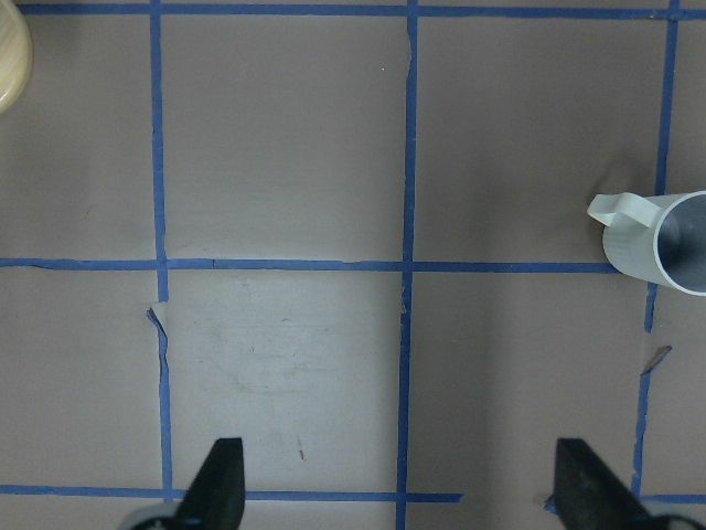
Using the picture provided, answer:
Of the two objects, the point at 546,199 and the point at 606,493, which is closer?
the point at 606,493

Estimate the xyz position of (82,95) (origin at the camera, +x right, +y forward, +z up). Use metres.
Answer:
(-0.265, 0.490, 0.162)

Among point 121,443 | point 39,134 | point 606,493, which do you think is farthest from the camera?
point 121,443

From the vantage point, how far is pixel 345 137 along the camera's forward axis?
19.37 inches

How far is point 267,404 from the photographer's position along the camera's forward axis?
0.522 meters

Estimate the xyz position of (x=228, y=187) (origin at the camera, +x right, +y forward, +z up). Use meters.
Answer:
(-0.126, 0.498, 0.075)

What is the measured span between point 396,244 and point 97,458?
0.382 meters

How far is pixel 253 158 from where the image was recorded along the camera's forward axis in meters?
0.495

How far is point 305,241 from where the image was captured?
503mm

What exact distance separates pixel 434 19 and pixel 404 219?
0.189 meters

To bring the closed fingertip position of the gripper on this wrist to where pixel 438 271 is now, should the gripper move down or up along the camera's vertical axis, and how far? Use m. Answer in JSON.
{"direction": "up", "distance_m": 0.052}

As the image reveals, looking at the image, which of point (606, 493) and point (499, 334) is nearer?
point (606, 493)

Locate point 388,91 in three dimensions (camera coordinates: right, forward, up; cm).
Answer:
(3.0, 48.7, 16.5)

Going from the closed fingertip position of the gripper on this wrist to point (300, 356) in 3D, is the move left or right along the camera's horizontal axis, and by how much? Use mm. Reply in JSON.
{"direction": "left", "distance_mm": 70}

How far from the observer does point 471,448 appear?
52.5cm

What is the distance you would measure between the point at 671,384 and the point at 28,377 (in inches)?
25.80

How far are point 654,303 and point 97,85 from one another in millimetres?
585

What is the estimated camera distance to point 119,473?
0.532m

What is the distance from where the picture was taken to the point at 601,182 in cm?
49.4

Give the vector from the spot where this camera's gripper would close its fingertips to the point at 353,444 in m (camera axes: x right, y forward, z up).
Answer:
(-0.016, 0.365, -0.127)

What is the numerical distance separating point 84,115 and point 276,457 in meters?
0.390

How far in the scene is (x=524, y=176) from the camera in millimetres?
494

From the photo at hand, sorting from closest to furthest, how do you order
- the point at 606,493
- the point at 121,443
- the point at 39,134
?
the point at 606,493
the point at 39,134
the point at 121,443

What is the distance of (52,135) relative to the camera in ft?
1.622

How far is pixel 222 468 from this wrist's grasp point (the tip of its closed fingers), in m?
0.057

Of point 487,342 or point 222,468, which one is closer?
point 222,468

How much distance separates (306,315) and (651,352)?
13.74 inches
